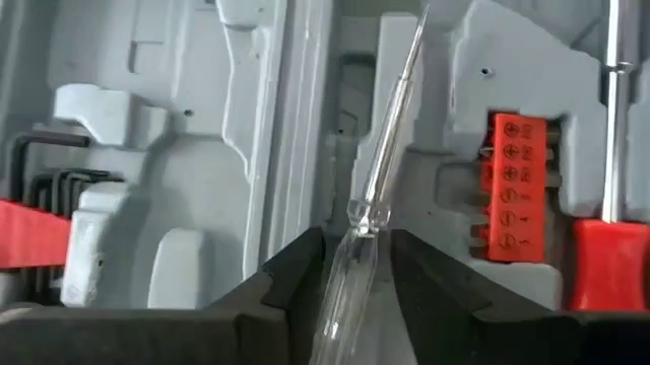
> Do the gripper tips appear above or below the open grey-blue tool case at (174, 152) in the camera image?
below
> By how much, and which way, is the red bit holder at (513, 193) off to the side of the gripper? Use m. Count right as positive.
0.047
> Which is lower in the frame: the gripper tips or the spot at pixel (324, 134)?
the gripper tips
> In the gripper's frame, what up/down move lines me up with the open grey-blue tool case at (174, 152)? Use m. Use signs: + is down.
-0.025
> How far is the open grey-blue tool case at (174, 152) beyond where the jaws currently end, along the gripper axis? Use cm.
2.5
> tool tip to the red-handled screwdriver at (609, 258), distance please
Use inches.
2.9
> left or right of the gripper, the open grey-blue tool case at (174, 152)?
left
